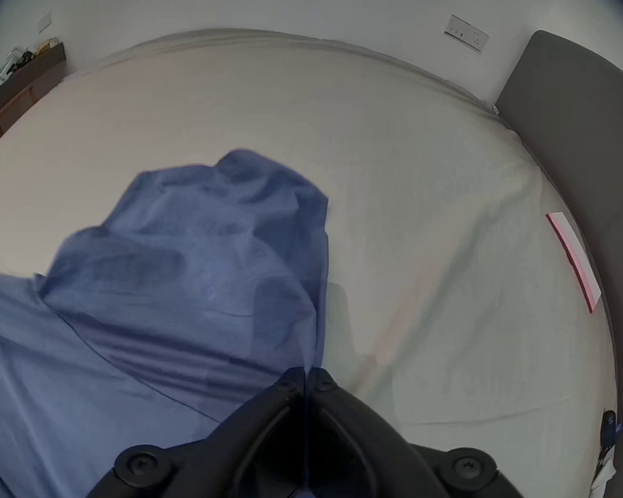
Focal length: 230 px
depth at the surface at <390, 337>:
13.6 cm
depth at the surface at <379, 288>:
15.4 cm
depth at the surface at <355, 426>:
5.8 cm
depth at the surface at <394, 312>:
14.6 cm
